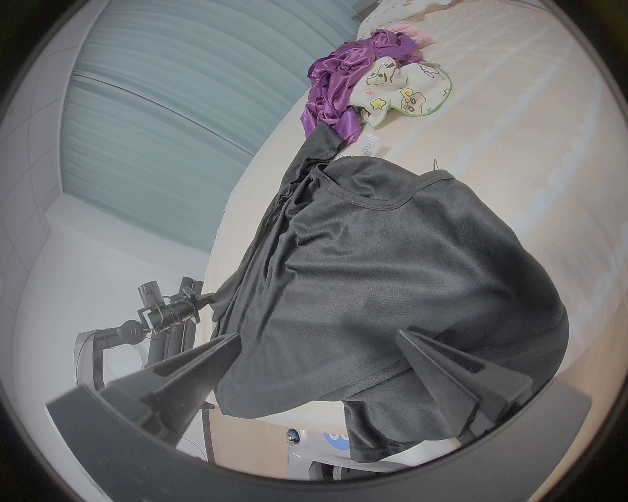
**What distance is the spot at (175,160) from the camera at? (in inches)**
49.6 in.

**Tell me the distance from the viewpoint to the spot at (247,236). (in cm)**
45.9 cm.

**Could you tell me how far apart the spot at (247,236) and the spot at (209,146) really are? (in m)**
1.452 m.

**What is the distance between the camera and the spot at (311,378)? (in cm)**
14.0 cm.

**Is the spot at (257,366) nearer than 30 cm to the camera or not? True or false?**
True.

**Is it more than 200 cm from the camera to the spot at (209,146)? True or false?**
False.

